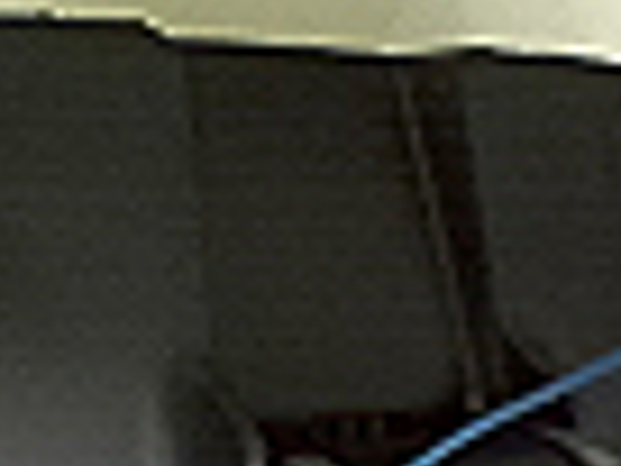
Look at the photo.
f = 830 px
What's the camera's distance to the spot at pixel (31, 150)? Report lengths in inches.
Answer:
Maybe 16.2 in.
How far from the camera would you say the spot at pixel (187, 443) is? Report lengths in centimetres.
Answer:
Roughly 40.6 cm.
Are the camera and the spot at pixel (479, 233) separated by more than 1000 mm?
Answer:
No
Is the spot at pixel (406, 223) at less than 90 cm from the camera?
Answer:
Yes
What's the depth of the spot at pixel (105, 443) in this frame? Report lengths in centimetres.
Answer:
It's 39.2 cm away.
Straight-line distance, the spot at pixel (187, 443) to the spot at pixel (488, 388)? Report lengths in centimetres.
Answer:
I'd say 21.0 cm.
